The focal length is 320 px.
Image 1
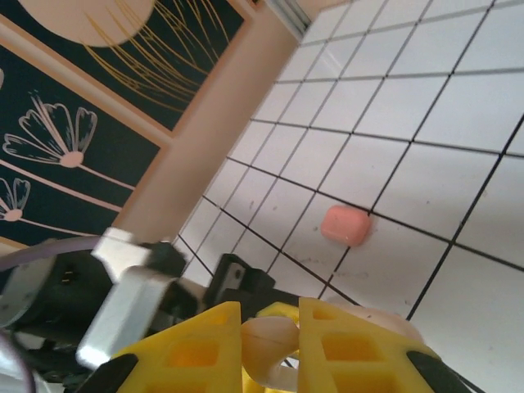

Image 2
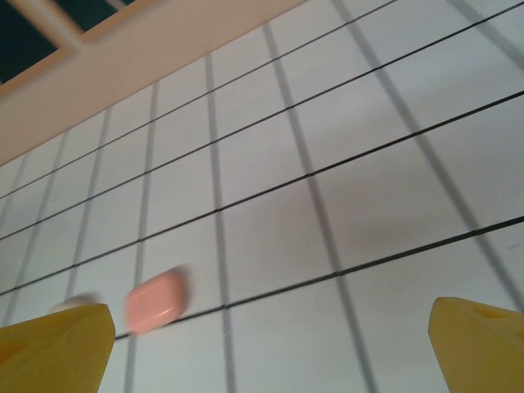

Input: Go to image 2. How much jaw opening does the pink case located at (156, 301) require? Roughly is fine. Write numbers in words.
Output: four centimetres
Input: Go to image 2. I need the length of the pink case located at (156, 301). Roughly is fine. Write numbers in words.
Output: six centimetres
